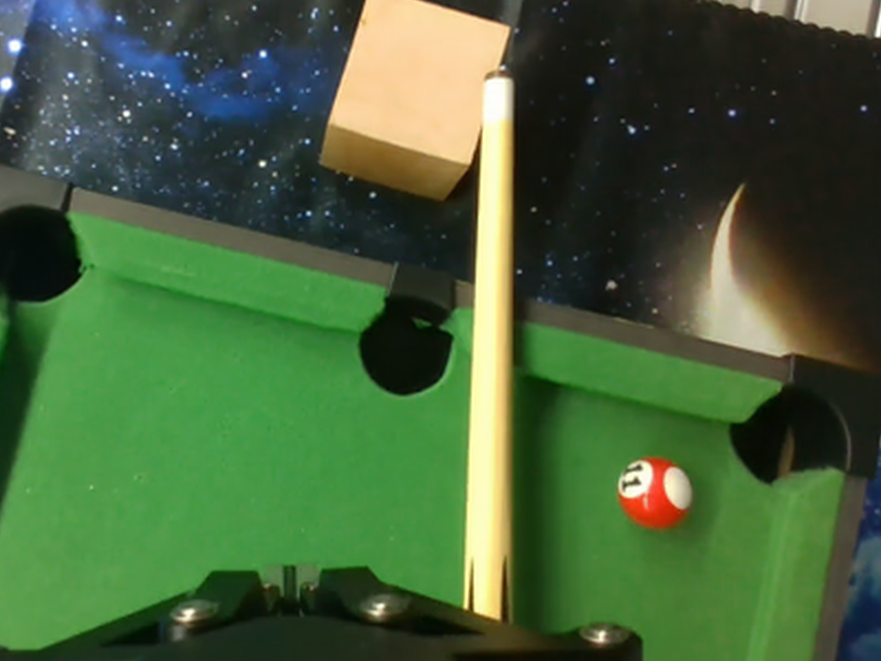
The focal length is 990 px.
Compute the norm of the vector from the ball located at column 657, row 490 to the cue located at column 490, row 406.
66 mm
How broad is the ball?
24 mm
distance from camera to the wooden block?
386 mm
